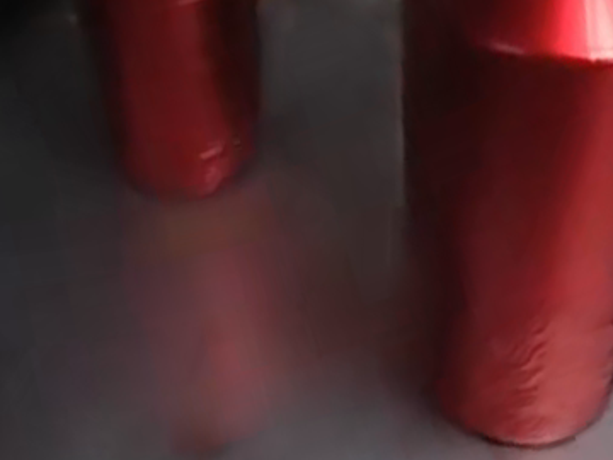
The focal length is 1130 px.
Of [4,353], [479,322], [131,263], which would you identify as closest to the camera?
[479,322]

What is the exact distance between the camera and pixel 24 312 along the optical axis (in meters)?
0.49

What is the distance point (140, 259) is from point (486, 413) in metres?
0.20

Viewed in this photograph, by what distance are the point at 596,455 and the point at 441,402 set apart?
0.200ft

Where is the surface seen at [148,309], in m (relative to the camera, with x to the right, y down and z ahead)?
(-0.078, 0.039, 0.560)

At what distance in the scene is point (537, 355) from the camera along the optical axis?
0.39m

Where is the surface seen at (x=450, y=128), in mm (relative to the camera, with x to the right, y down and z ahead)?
(45, -32, 359)

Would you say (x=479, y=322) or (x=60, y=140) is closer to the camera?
(x=479, y=322)

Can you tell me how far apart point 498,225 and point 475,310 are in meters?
0.04

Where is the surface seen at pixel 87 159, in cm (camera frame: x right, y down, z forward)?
(-11.1, -3.6, 57.1)

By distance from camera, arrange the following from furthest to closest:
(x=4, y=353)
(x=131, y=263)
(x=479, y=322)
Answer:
(x=131, y=263) > (x=4, y=353) > (x=479, y=322)

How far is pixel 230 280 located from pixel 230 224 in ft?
0.09

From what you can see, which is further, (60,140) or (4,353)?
(60,140)

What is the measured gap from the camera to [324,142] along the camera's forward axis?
20.57 inches

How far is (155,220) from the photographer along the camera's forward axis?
0.54 metres

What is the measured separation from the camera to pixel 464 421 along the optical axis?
435 mm

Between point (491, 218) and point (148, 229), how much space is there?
22.2 centimetres

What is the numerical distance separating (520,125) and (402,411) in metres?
0.14

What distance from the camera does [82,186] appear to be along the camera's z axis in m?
0.55

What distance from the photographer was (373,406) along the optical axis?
0.44 meters

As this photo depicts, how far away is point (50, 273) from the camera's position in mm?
504

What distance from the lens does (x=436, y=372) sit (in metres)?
0.43
